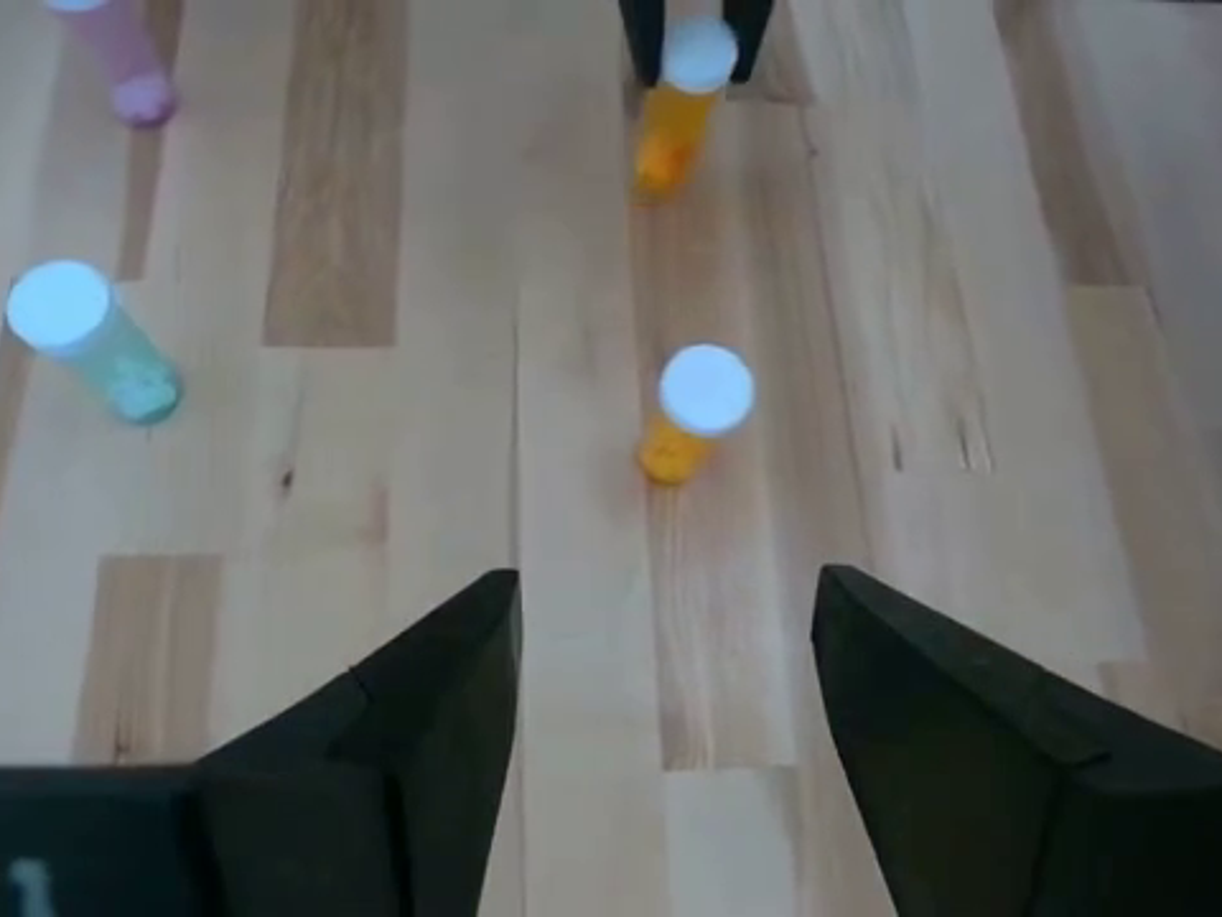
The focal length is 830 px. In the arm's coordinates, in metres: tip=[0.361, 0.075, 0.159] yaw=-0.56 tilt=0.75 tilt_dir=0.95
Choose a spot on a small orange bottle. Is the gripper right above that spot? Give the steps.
Small orange bottle: at (703, 390)
Where the gripper would land: (598, 719)
Gap right in the picture ~ 0.025 m
Gap up in the picture ~ 0.084 m
Picture right, in the arm's axes = (cos(yaw), sin(yaw)) = (cos(-0.56), sin(-0.56)) = (0.847, -0.531)
Picture up, in the arm's axes = (-sin(yaw), cos(yaw)) = (0.531, 0.847)
Move = gap right * picture right + gap up * picture up = 0.025 * (0.847, -0.531) + 0.084 * (0.531, 0.847) = (0.066, 0.058) m
Target = tip + move = (0.361, 0.075) + (0.066, 0.058) = (0.427, 0.133) m
Distance to move = sqrt(0.066**2 + 0.058**2) = 0.088 m
Lined up (within 0.02 m)? 0.088 >= 0.02, so no
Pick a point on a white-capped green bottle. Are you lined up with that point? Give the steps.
White-capped green bottle: at (70, 322)
Where the gripper would land: (598, 719)
Gap right in the picture ~ -0.149 m
Gap up in the picture ~ 0.094 m
Picture right, in the arm's axes = (cos(yaw), sin(yaw)) = (cos(-0.56), sin(-0.56)) = (0.847, -0.531)
Picture up, in the arm's axes = (-sin(yaw), cos(yaw)) = (0.531, 0.847)
Move = gap right * picture right + gap up * picture up = -0.149 * (0.847, -0.531) + 0.094 * (0.531, 0.847) = (-0.076, 0.159) m
Target = tip + move = (0.361, 0.075) + (-0.076, 0.159) = (0.285, 0.234) m
Distance to move = sqrt((-0.076)**2 + 0.159**2) = 0.176 m
Lined up (within 0.02 m)? 0.176 >= 0.02, so no
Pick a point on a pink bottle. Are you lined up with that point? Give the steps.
Pink bottle: at (115, 49)
Where the gripper would land: (598, 719)
Gap right in the picture ~ -0.172 m
Gap up in the picture ~ 0.213 m
Picture right, in the arm's axes = (cos(yaw), sin(yaw)) = (cos(-0.56), sin(-0.56)) = (0.847, -0.531)
Picture up, in the arm's axes = (-sin(yaw), cos(yaw)) = (0.531, 0.847)
Move = gap right * picture right + gap up * picture up = -0.172 * (0.847, -0.531) + 0.213 * (0.531, 0.847) = (-0.033, 0.272) m
Target = tip + move = (0.361, 0.075) + (-0.033, 0.272) = (0.328, 0.347) m
Distance to move = sqrt((-0.033)**2 + 0.272**2) = 0.274 m
Lined up (within 0.02 m)? 0.274 >= 0.02, so no
